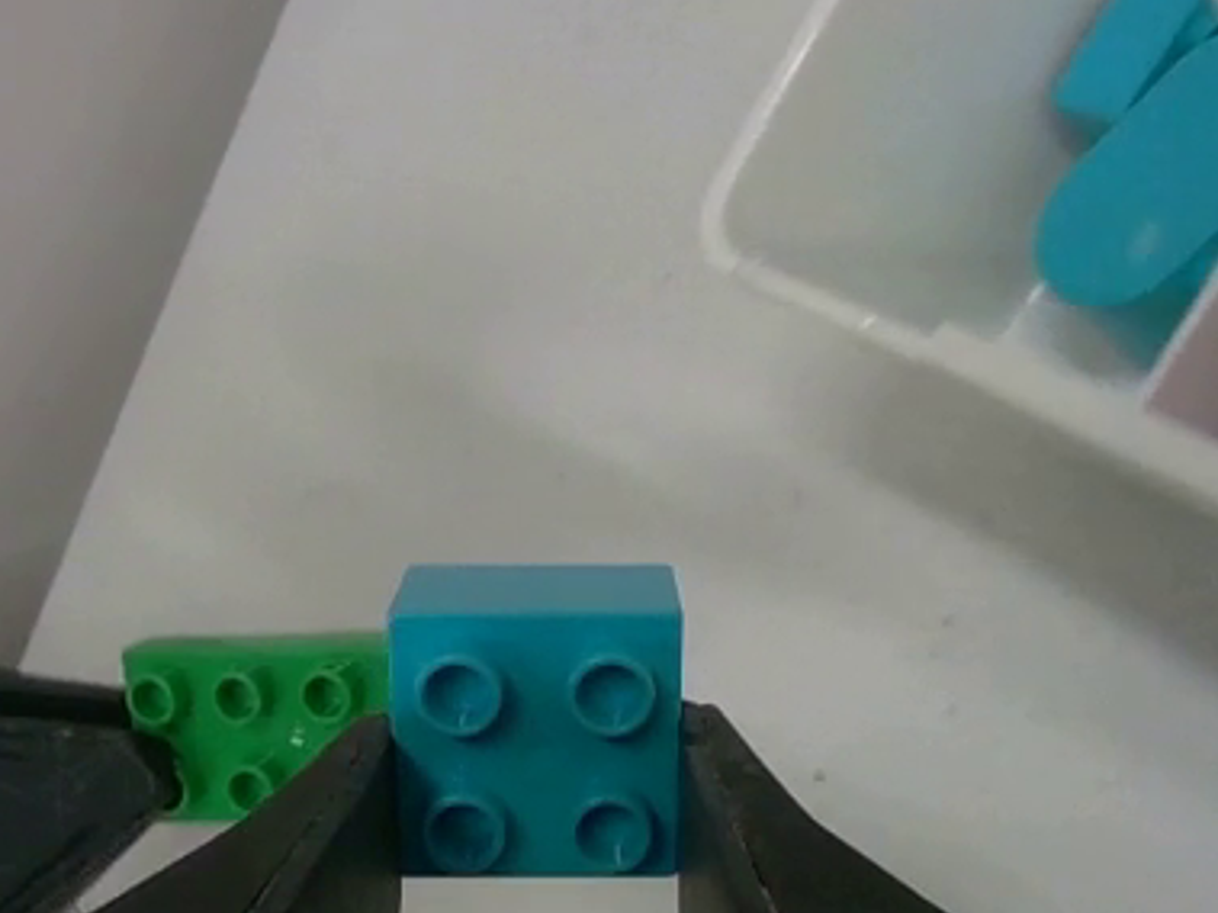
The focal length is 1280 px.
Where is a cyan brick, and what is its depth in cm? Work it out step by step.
Pixel: (535, 676)
Endpoints: (536, 567), (536, 872)
Size in the image = 872 - 567 = 305 px
Physical size ~ 3.3 cm
Depth = focal length * physical size / size in the image = 1280 * 3.3 / 305 = 13.8 cm
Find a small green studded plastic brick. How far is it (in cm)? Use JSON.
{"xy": [242, 708], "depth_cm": 21.0}
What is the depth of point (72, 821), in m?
0.212
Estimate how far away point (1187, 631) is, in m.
0.255
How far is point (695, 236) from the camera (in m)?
0.380
